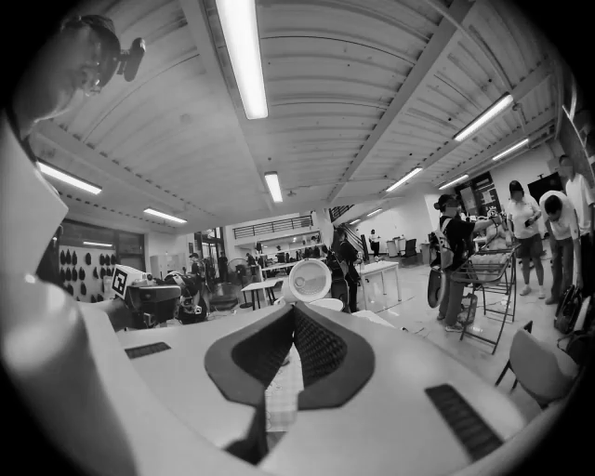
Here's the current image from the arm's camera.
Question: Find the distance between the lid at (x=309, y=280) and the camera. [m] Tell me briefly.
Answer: 0.84 metres.

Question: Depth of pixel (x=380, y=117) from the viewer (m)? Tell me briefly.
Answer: 1.46 metres or so.

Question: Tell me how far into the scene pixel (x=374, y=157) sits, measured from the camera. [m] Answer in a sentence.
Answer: It's about 2.47 metres away.

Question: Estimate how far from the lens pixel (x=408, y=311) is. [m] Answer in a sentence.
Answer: It's about 1.81 metres away.

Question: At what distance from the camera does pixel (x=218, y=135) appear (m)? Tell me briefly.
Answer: Looks like 1.41 metres.

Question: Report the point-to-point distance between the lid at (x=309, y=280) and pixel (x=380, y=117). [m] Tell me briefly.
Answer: About 2.33 metres.

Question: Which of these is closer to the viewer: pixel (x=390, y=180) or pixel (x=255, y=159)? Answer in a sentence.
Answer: That's pixel (x=255, y=159).

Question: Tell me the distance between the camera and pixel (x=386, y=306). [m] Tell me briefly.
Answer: About 2.21 metres from the camera.

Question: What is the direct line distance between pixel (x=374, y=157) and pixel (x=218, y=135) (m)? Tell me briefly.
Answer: Roughly 2.82 metres.

